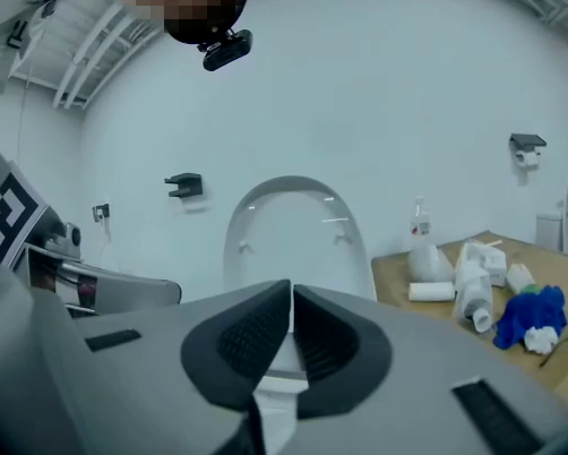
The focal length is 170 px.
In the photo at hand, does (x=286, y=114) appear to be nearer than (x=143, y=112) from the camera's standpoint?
Yes

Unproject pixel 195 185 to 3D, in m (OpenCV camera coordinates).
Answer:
(-0.431, -0.194, 0.755)

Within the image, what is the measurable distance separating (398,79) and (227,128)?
2.600 ft

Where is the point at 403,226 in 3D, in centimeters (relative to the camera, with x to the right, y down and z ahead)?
(44.3, 1.1, 55.8)

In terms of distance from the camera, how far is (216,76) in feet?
2.15

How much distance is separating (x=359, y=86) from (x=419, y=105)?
26.3cm

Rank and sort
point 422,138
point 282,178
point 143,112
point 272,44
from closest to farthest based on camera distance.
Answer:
1. point 282,178
2. point 422,138
3. point 272,44
4. point 143,112

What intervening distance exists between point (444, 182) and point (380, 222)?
0.31 metres

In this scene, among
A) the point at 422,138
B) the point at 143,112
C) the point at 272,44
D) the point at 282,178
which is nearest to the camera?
the point at 282,178

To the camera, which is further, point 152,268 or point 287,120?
point 152,268

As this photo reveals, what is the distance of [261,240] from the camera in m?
0.45

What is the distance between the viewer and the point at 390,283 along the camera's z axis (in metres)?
0.41

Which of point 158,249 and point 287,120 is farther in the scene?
point 158,249

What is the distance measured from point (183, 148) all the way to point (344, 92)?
82.8 centimetres

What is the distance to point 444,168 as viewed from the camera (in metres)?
0.48

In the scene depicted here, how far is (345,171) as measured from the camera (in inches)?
23.04

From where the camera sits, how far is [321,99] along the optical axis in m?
0.56

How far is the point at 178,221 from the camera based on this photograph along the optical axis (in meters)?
0.84

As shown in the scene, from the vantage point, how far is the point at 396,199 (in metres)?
0.55

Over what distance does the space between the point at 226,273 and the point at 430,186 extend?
75.0 centimetres

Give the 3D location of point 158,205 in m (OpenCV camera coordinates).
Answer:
(-0.729, -0.105, 0.868)

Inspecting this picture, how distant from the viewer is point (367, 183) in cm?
57.2

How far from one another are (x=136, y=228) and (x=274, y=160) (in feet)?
3.45
